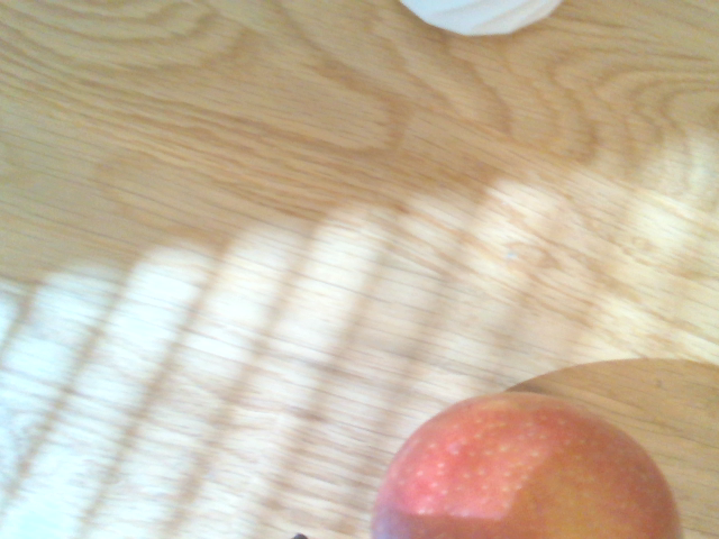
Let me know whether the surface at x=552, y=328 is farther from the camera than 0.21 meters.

no

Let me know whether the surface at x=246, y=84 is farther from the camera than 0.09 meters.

yes

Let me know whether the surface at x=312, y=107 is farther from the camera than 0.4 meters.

no

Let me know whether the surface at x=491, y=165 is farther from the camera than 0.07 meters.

yes

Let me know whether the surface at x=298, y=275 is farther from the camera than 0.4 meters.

no

